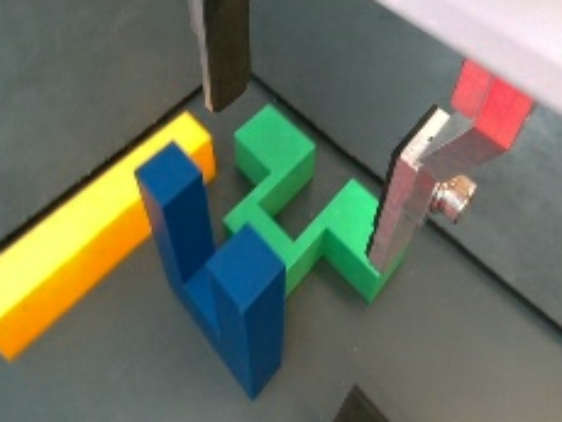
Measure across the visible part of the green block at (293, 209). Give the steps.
Physical size ≈ 16.0 cm
Opposite edges: (234, 150), (378, 293)
Size in the image = sqrt((378 - 234)^2 + (293 - 150)^2) = 203 px
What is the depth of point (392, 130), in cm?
34.1
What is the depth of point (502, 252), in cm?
30.2
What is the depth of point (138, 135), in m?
0.381
